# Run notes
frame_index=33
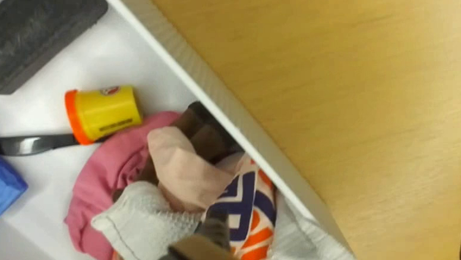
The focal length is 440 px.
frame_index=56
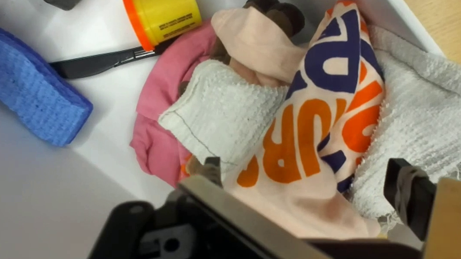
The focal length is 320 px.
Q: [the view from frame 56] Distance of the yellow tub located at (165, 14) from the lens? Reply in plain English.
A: Seen from the camera, the yellow tub located at (165, 14) lies at a depth of 0.259 m.
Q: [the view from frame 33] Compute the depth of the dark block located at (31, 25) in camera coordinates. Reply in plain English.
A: The dark block located at (31, 25) is at a depth of 0.384 m.
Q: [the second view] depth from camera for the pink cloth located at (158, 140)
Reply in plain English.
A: The depth of the pink cloth located at (158, 140) is 0.318 m.
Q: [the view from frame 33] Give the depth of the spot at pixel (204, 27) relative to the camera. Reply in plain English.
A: The camera sees the spot at pixel (204, 27) at a depth of 0.415 m.
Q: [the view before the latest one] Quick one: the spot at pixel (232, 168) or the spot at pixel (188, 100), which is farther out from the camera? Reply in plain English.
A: Given the spot at pixel (188, 100) and the spot at pixel (232, 168), the farther one from the lens is the spot at pixel (188, 100).
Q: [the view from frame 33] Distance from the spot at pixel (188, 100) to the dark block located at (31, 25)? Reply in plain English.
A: The real-world distance between the dark block located at (31, 25) and the spot at pixel (188, 100) is approximately 0.143 m.
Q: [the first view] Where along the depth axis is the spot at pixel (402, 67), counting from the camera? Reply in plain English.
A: The distance between the lens and the spot at pixel (402, 67) is 0.425 m.
